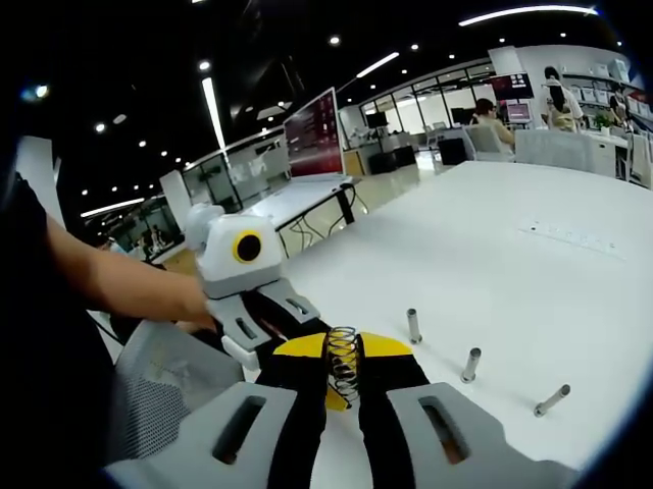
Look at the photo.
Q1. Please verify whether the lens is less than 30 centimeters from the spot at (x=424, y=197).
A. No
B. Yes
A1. A. No

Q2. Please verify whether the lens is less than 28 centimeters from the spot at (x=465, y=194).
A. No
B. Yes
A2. A. No

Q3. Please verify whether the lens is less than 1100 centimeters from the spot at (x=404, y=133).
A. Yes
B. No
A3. A. Yes

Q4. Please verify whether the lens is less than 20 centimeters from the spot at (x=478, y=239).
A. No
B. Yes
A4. A. No

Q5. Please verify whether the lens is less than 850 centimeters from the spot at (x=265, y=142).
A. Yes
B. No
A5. A. Yes

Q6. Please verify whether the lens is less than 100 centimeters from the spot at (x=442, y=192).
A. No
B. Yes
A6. B. Yes

